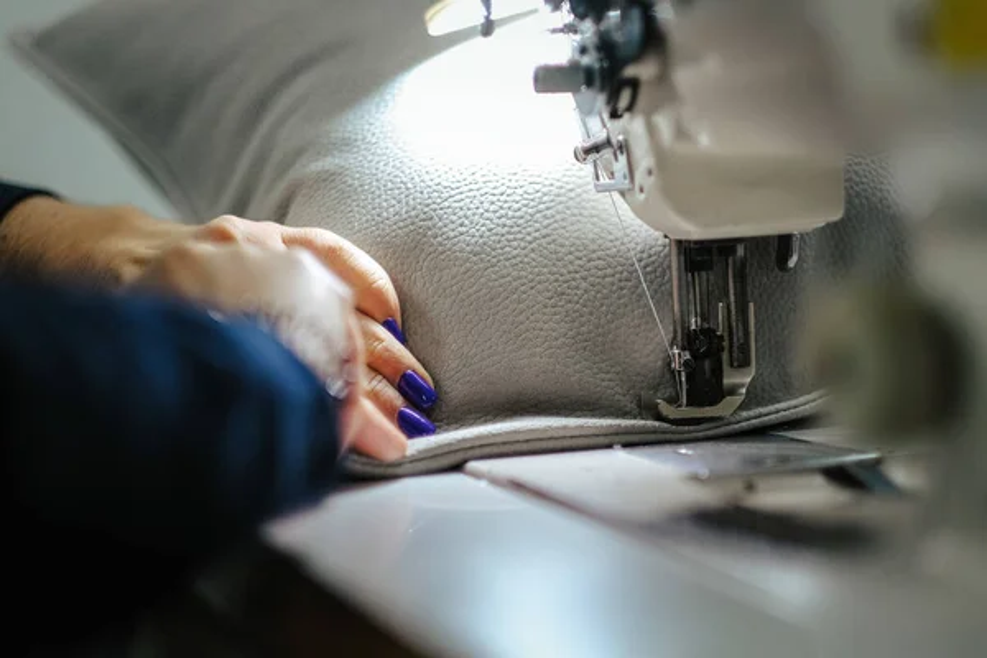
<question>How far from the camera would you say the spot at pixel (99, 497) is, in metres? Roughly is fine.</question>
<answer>0.47m.</answer>
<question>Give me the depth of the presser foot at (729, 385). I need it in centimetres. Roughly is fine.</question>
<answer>71cm.</answer>
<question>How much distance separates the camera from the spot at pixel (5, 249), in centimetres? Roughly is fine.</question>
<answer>80cm.</answer>
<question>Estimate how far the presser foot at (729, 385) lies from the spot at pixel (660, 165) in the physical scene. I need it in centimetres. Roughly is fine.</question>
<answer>13cm.</answer>
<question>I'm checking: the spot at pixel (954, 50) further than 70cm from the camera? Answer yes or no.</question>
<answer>No.</answer>
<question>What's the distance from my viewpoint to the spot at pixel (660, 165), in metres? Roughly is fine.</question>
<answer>0.63m.</answer>
